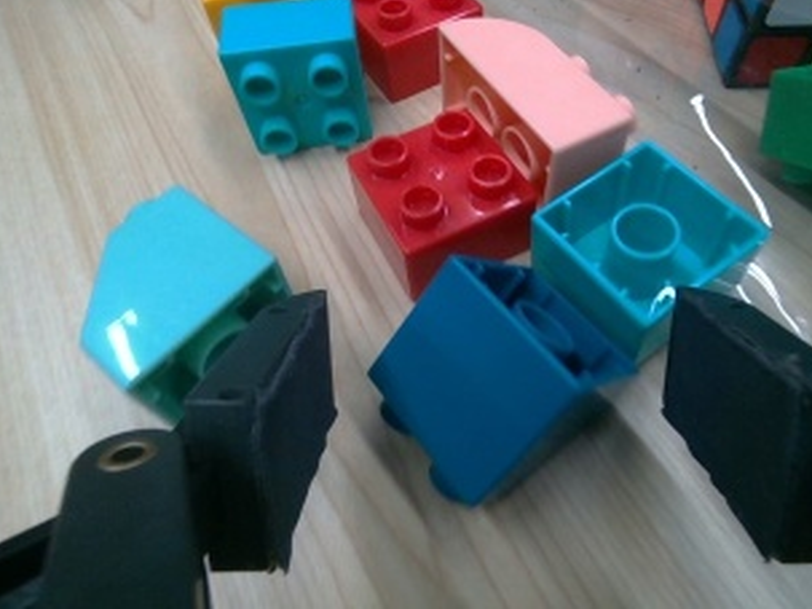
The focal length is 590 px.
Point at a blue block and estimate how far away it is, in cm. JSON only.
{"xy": [494, 363], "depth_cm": 9.2}
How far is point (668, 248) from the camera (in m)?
0.11
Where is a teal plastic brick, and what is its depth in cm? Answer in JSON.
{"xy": [288, 44], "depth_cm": 13.2}
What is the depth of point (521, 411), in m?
0.09
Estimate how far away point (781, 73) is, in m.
0.13
